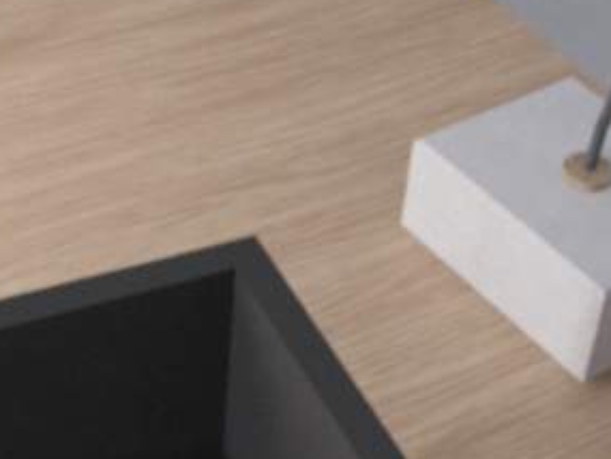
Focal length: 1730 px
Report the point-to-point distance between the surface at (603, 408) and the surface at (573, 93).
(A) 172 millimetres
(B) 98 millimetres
A
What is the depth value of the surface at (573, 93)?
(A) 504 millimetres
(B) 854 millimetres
B
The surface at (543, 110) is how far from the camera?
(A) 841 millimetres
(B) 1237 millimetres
A
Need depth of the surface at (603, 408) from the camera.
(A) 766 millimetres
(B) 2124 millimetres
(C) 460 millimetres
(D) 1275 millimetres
A
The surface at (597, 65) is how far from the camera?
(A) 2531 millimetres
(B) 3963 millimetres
A
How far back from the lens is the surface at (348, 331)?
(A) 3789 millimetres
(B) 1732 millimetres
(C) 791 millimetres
C
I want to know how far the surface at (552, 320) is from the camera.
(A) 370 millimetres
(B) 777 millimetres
B
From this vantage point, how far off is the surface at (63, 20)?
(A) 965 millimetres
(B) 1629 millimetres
A
